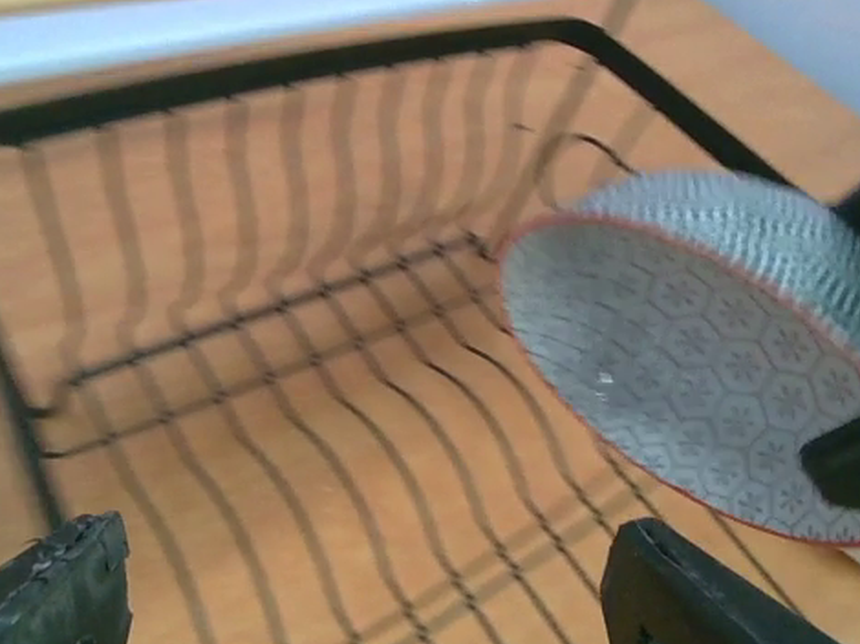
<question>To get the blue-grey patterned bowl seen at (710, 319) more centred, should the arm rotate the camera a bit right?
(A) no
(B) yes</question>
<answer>(B)</answer>
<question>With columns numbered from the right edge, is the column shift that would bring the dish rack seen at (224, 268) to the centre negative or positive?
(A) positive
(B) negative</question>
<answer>(B)</answer>
